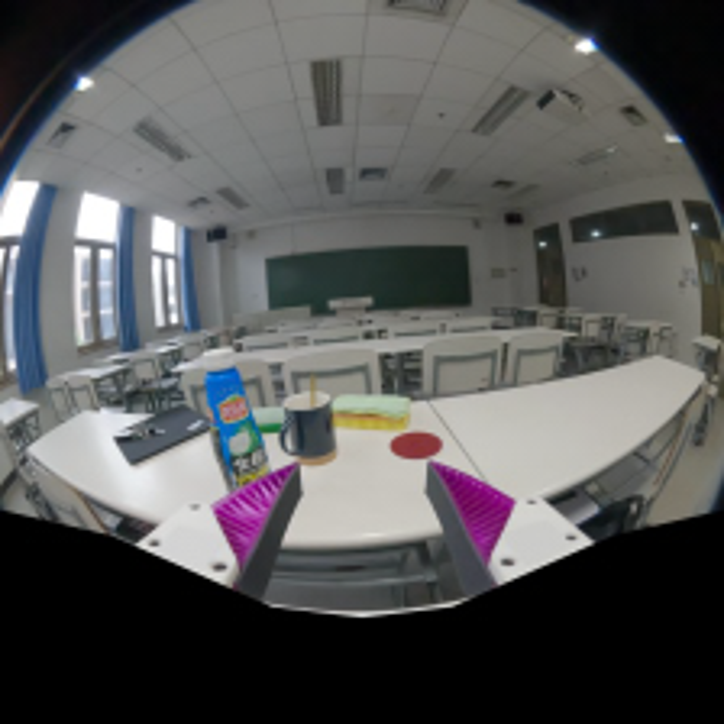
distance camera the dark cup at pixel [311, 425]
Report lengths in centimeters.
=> The dark cup at pixel [311, 425] sits about 39.4 centimeters away.
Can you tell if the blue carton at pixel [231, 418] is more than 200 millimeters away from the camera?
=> yep
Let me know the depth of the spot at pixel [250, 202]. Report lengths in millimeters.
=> 4176 millimeters or so.
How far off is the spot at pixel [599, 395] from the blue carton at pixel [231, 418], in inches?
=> approx 29.8 inches
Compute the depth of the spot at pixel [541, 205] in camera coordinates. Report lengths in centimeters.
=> Roughly 489.0 centimeters from the viewpoint.
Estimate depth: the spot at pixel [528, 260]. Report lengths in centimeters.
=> I'd estimate 619.5 centimeters.
